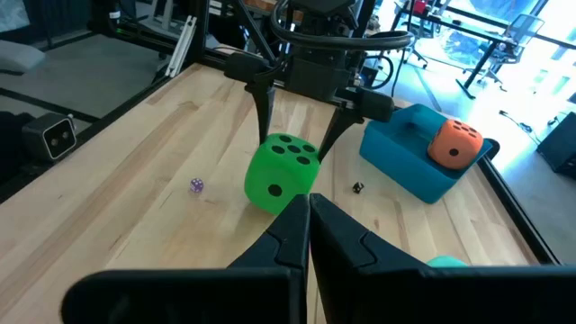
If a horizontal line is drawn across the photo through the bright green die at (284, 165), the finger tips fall below it.
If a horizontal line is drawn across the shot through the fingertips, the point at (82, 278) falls below it.
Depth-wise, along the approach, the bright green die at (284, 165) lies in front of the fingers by 21.5 centimeters.
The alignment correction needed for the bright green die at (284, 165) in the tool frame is 1.2 centimeters to the left and 6.7 centimeters down.
